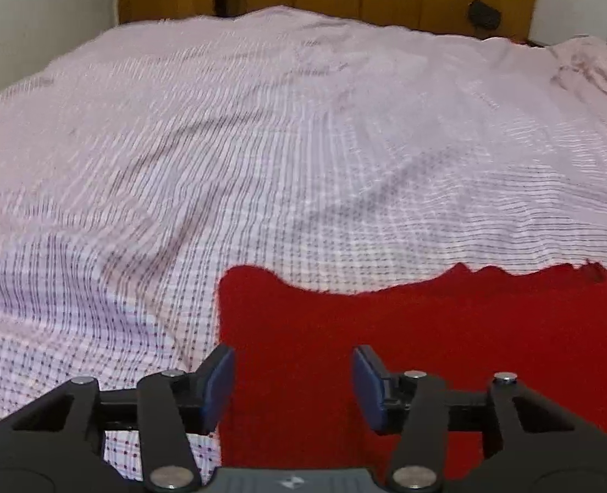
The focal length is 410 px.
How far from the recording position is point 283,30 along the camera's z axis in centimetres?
105.4

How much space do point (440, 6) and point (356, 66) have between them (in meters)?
2.12

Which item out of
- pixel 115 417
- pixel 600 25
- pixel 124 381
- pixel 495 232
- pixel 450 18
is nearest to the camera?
pixel 115 417

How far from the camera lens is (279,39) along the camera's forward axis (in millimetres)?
928

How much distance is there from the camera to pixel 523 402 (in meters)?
0.08

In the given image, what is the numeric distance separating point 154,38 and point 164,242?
967 mm

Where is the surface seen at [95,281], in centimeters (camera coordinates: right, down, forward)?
(-13.6, 2.2, 24.7)

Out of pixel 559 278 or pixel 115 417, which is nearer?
pixel 115 417

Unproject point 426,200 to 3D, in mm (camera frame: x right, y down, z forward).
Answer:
(121, -46, 397)

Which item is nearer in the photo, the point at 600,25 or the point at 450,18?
the point at 600,25

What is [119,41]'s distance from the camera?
40.40 inches

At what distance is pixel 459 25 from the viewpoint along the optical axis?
2375mm

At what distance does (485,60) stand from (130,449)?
1.22 meters

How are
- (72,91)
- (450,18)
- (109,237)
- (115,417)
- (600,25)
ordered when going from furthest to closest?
(450,18), (600,25), (72,91), (109,237), (115,417)

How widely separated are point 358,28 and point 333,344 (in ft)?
4.00

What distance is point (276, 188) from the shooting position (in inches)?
15.58

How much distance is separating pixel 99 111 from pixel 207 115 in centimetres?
18.5

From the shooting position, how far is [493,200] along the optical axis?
403 mm

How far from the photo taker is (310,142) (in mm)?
484

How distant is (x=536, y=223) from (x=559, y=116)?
0.44 m

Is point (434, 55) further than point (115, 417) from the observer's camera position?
Yes

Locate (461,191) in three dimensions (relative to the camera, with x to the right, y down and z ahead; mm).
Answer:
(165, -58, 411)

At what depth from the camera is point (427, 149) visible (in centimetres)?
48.3
